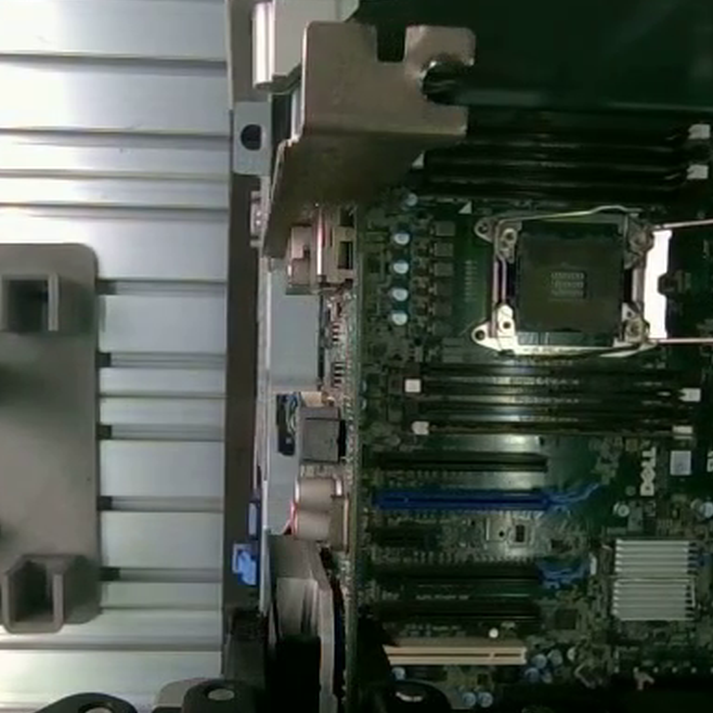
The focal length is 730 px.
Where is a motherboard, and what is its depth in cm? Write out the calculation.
Pixel: (570, 355)
Opposite edges: (565, 681), (582, 123)
Size in the image = √((582 - 565)² + (681 - 123)²) = 558 px
True size ≈ 30.0 cm
Depth = focal length × true size / size in the image = 730 × 30.0 / 558 = 39.2 cm
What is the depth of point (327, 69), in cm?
10.4
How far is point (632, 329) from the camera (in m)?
0.38
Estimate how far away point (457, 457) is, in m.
0.39
